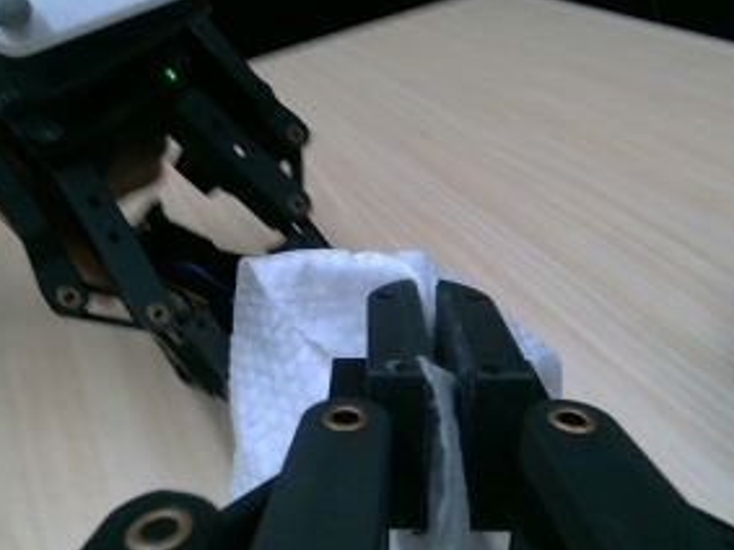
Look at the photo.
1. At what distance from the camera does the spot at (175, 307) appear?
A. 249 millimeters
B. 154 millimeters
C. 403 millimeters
B. 154 millimeters
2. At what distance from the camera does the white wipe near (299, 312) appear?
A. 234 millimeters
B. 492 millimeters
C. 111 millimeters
C. 111 millimeters
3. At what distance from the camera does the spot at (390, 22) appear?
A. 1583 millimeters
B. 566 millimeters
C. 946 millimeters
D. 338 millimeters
B. 566 millimeters
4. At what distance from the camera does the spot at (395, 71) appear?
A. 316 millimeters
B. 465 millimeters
B. 465 millimeters
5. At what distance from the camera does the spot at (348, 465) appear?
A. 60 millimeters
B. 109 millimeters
A. 60 millimeters
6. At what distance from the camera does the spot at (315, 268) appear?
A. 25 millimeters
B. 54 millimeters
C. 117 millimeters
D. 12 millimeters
C. 117 millimeters
